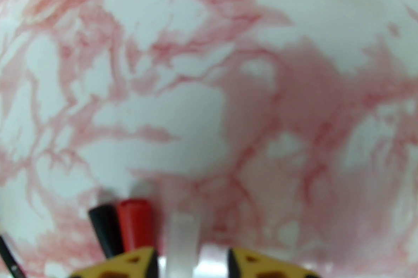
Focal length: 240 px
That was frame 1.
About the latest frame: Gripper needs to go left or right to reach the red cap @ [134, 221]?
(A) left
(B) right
(A) left
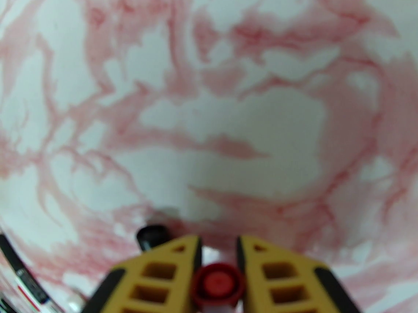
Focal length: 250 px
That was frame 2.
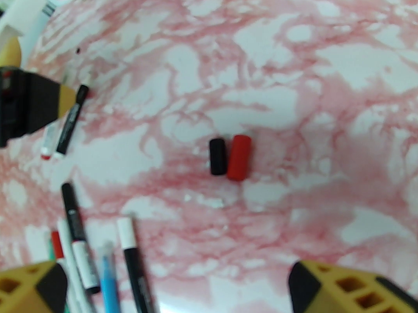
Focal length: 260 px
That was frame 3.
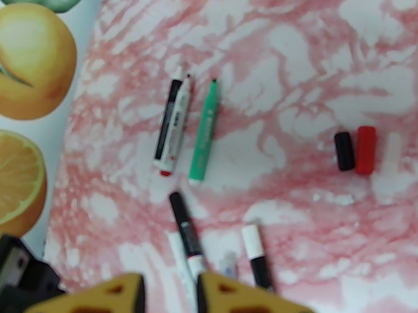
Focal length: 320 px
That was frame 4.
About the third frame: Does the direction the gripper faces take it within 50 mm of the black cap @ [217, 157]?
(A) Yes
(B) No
(A) Yes
